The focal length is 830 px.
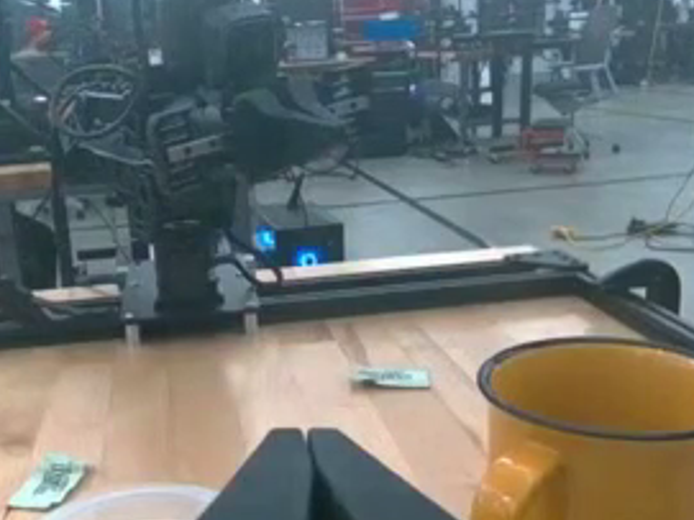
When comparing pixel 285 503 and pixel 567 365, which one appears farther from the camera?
pixel 567 365

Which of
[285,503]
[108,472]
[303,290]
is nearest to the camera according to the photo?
[285,503]

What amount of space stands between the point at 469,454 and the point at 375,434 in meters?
0.06

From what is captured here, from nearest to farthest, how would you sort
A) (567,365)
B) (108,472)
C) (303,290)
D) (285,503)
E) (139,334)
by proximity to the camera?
1. (285,503)
2. (567,365)
3. (108,472)
4. (139,334)
5. (303,290)

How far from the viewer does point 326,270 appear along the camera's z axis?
2.888ft

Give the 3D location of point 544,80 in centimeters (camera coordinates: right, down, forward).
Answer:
(111.0, -101.5, 508.7)

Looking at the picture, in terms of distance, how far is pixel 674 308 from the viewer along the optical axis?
2.549 ft

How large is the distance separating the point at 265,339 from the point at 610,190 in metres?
4.36

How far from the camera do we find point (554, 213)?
14.400 ft

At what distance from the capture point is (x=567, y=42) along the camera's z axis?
199.26 inches

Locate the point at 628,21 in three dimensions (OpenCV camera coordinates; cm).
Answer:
(155.7, -132.1, 506.0)

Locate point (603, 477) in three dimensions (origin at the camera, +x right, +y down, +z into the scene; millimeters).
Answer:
(99, 85, 331)

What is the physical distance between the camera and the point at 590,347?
426 millimetres

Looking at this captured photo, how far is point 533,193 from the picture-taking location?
4.79 metres

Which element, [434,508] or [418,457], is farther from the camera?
[418,457]

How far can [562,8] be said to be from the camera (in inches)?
197.72

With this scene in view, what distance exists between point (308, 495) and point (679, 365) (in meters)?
0.36

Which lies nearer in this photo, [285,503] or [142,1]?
[285,503]

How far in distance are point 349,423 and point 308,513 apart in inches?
19.03

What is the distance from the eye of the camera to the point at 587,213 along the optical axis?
4.42 metres

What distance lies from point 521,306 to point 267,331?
0.771ft

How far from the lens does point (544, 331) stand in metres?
0.72

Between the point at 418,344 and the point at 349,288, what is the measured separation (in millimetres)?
141
